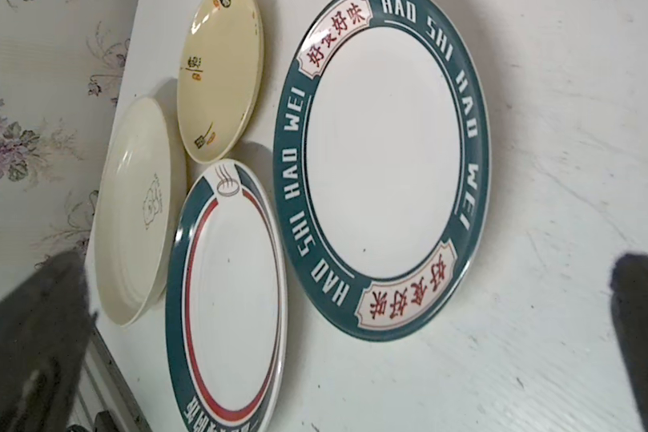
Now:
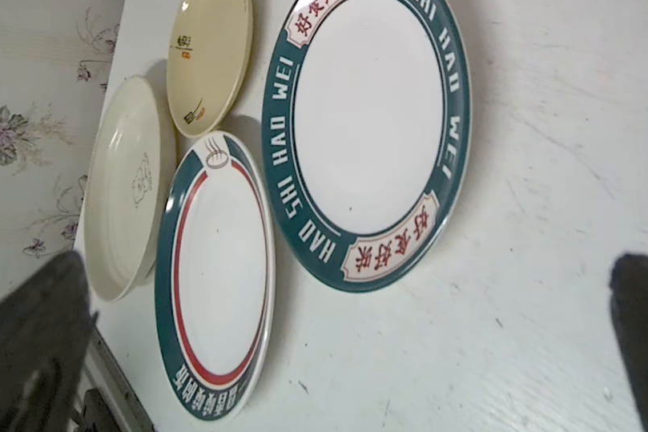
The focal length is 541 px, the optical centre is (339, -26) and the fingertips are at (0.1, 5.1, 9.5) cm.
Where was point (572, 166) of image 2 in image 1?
[596, 223]
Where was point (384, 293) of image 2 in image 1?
[400, 343]
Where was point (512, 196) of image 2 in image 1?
[533, 251]
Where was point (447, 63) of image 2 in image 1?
[464, 107]
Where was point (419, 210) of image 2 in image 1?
[436, 258]
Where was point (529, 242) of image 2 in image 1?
[551, 300]
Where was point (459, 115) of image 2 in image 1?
[477, 163]
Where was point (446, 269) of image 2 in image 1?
[464, 322]
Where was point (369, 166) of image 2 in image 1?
[384, 207]
